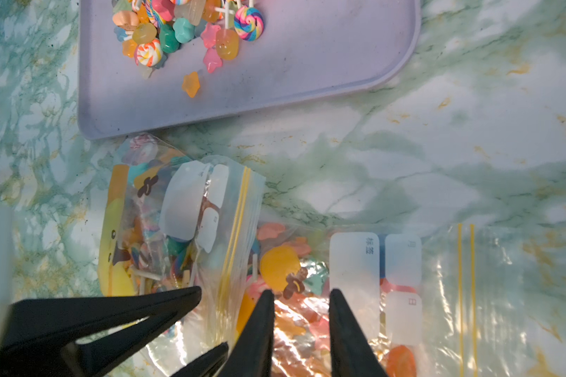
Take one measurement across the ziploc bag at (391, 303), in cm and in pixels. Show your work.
Real span ≈ 15.9 cm
Edge pixels: (242, 301), (521, 305)
Span in pixels = √((521 − 242)² + (305 − 301)²) = 279 px
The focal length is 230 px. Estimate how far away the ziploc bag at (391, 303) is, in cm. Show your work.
Distance = focal length × real span / span in pixels = 230 × 15.9 / 279 = 13.1 cm
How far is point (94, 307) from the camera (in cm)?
11.3
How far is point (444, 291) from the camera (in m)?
0.130
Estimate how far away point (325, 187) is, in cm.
17.2
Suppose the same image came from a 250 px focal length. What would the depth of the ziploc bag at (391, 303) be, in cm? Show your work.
Distance = focal length × real span / span in pixels = 250 × 15.9 / 279 = 14.2 cm
